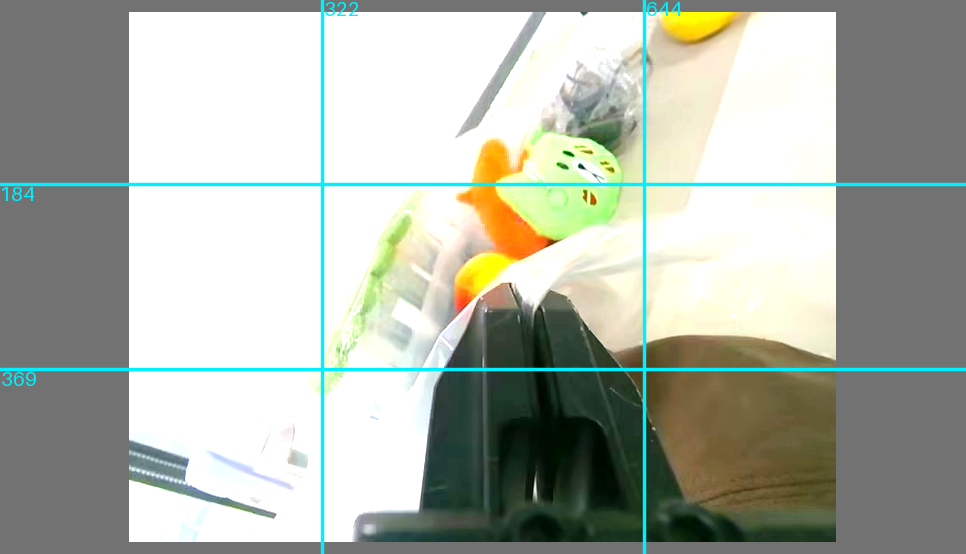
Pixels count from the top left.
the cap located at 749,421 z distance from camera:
5.4 inches
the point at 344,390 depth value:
12.4 inches
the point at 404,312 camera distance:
13.9 inches
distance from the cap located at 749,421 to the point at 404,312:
10.4 inches
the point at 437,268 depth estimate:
15.1 inches
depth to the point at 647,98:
14.7 inches
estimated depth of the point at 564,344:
2.8 inches
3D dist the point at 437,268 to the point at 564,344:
12.5 inches
